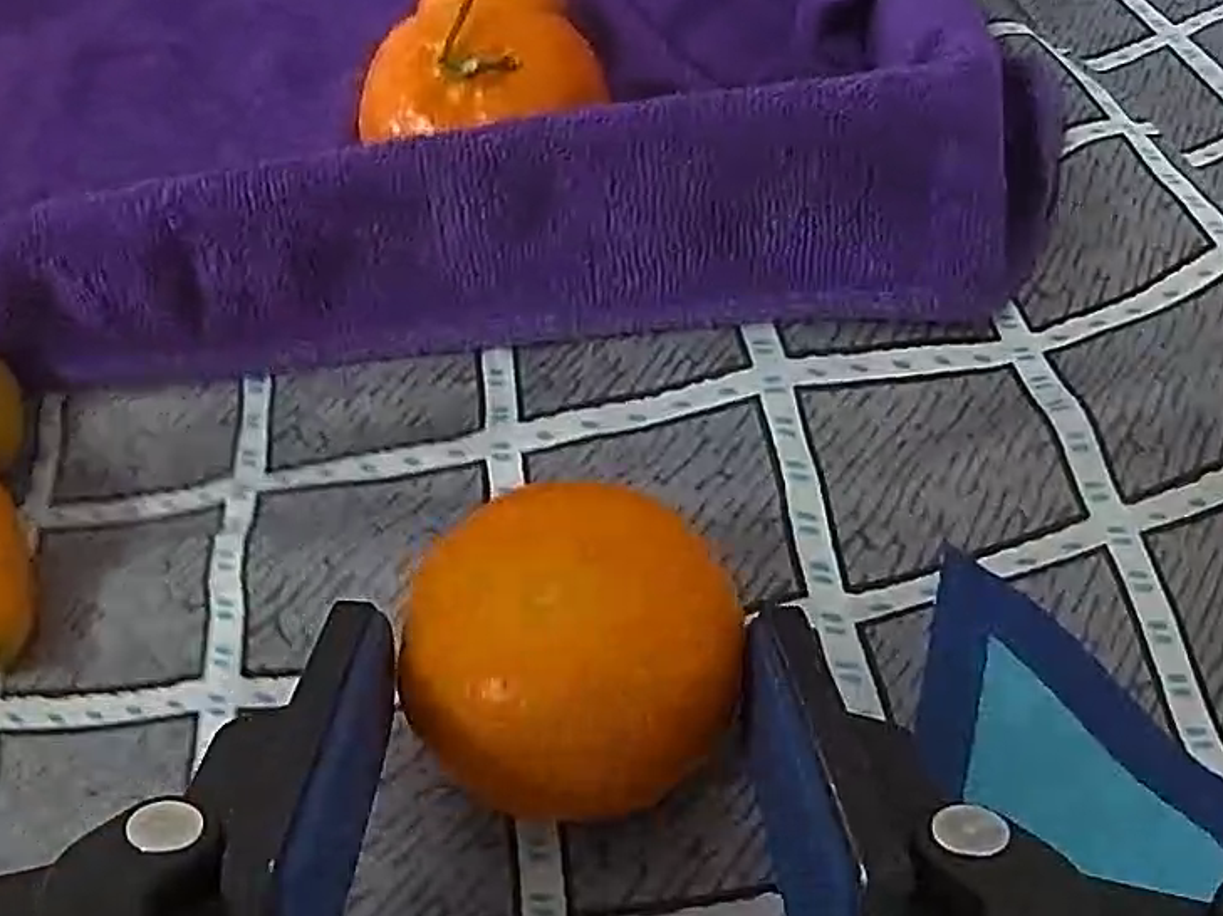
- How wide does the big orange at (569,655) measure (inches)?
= 1.5
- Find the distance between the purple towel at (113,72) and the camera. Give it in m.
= 0.250
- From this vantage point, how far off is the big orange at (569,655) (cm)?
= 10.3
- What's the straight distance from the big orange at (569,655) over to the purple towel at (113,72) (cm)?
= 22.0
